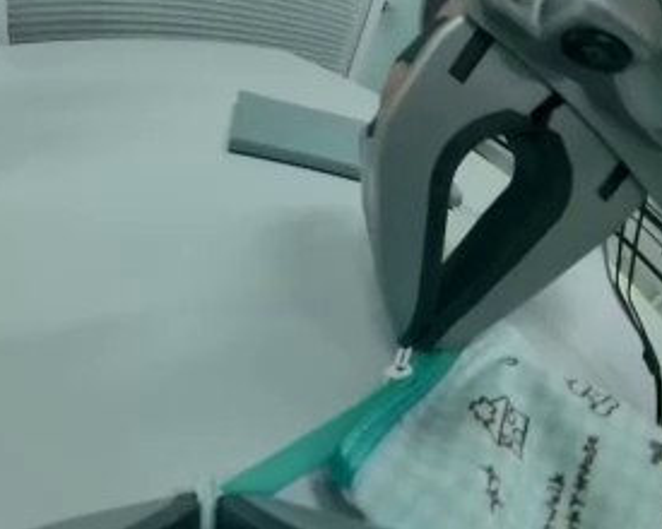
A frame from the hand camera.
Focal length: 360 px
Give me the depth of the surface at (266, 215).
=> About 22.9 cm from the camera.
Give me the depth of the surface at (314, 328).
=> About 16.8 cm from the camera.
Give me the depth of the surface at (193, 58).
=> About 54.7 cm from the camera.
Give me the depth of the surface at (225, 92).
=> About 42.0 cm from the camera.
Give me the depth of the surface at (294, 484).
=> About 10.6 cm from the camera.
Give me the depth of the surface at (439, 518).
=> About 10.0 cm from the camera.
